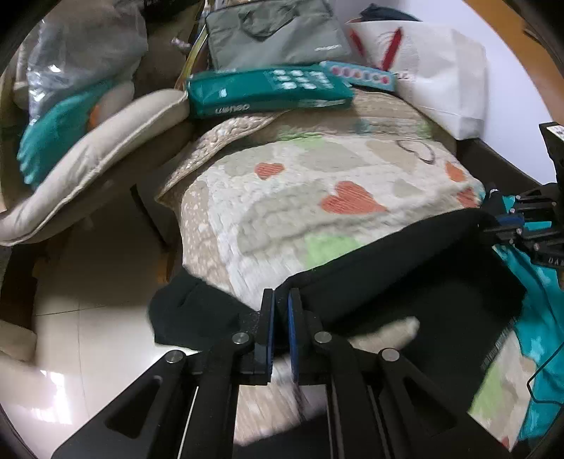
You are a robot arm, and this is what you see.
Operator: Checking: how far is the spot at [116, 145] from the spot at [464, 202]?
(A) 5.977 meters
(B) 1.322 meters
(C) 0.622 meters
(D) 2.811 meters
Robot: (C)
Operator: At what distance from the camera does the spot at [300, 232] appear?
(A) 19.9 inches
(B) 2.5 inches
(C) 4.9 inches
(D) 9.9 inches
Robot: (D)
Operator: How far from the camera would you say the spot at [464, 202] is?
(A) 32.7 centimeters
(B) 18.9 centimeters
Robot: (A)
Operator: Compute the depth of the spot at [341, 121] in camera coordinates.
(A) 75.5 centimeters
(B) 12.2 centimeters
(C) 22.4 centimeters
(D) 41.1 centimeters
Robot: (D)
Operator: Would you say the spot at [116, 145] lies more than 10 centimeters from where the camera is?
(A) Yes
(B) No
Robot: (A)
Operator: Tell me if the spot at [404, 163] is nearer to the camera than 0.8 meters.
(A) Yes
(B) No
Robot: (A)
